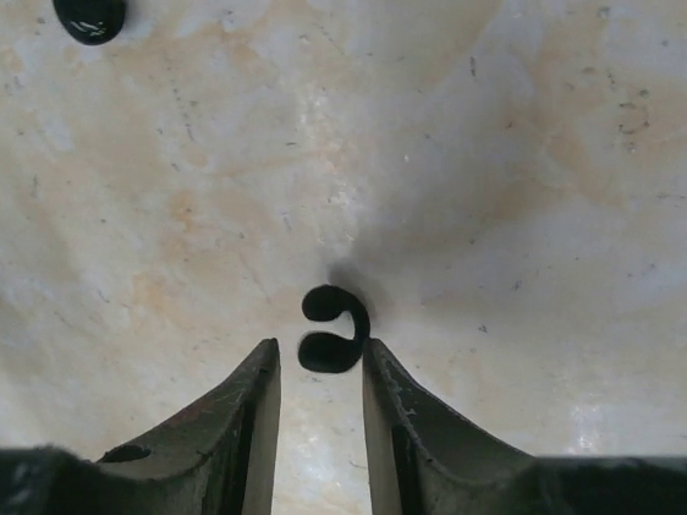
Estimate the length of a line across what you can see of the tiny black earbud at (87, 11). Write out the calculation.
Real span ≈ 1.9 cm
Edge pixels: (55, 11), (125, 11)
Span in pixels = 125 − 55 = 70 px
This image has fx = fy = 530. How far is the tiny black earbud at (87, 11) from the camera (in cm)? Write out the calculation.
Depth = focal length × real span ÷ span in pixels = 530 × 1.9 ÷ 70 = 14.4 cm
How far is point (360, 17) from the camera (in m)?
0.125
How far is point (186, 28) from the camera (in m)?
0.145
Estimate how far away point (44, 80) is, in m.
0.176
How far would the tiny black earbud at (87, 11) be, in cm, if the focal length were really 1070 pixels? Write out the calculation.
Depth = focal length × real span ÷ span in pixels = 1070 × 1.9 ÷ 70 = 29.0 cm
